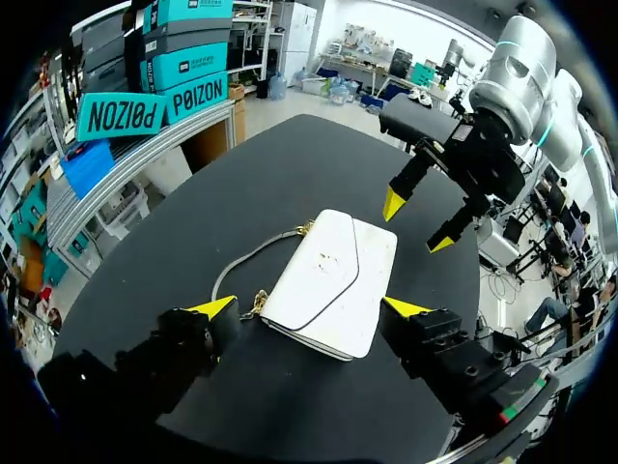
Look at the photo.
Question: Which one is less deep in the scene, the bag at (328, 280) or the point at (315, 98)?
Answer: the bag at (328, 280)

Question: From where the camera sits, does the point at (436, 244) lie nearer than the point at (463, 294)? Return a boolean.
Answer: true

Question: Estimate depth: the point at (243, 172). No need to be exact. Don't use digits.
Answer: forty-five centimetres

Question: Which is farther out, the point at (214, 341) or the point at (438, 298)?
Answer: the point at (438, 298)

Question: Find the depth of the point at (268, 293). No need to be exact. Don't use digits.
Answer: twenty-nine centimetres

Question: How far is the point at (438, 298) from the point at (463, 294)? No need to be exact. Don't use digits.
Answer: eight centimetres

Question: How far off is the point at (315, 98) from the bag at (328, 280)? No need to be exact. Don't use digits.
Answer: three hundred ninety-eight centimetres

